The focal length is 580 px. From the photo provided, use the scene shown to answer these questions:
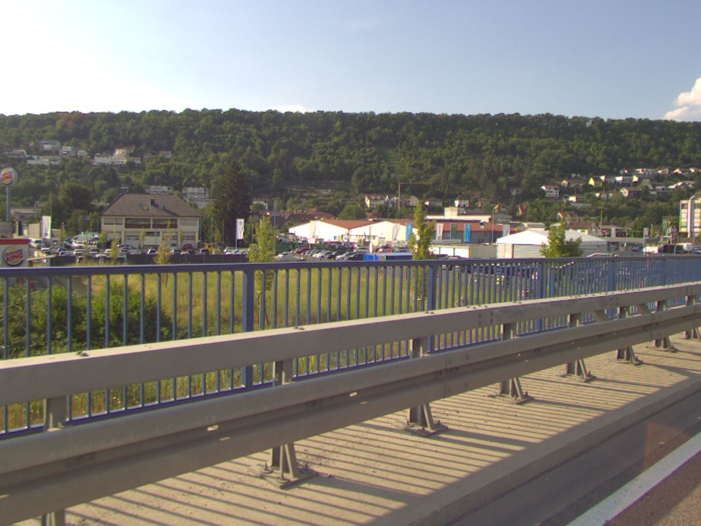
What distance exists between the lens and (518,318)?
5.26 metres

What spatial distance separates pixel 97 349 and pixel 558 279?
60.9ft

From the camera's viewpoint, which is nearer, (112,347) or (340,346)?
(340,346)

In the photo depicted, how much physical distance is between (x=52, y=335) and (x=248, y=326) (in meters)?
8.47

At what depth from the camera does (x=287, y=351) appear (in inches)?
875

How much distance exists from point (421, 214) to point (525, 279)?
17317 millimetres

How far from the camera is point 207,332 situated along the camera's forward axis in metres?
22.2

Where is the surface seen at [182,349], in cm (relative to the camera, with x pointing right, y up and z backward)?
(-647, -320, -2168)

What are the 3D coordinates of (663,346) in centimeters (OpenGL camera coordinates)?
(414, -107, -826)

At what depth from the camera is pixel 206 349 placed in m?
20.4

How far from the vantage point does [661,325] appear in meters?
7.24

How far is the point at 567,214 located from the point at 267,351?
14.0m

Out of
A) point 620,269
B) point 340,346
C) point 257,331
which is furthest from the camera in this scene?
point 257,331

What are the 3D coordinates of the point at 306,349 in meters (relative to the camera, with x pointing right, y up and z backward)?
(-1.47, -2.67, -18.57)

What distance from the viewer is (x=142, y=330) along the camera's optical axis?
22355 millimetres

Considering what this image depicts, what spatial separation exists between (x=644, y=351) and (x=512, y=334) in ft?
5.81

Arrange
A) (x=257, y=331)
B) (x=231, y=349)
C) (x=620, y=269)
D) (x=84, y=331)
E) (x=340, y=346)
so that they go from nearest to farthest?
(x=620, y=269) → (x=340, y=346) → (x=231, y=349) → (x=84, y=331) → (x=257, y=331)

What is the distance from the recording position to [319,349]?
19.0 metres

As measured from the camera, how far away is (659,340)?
8.44 m

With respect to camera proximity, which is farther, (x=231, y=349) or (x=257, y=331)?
(x=257, y=331)

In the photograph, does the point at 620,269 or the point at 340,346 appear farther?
the point at 340,346

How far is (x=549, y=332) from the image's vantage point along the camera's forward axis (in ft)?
27.6

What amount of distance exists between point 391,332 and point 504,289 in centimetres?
1833
